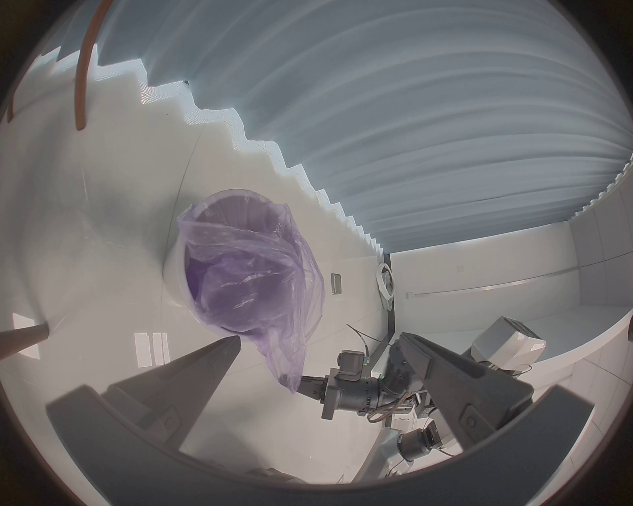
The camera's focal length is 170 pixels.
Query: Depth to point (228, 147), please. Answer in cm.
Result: 47.5 centimetres
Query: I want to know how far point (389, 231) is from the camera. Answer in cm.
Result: 146.8 centimetres
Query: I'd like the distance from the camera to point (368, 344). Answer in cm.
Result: 130.9 centimetres
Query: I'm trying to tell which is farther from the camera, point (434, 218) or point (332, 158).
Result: Point (434, 218)
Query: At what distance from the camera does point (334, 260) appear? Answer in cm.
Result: 98.2 centimetres
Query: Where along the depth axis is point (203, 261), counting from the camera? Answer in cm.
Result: 17.1 centimetres
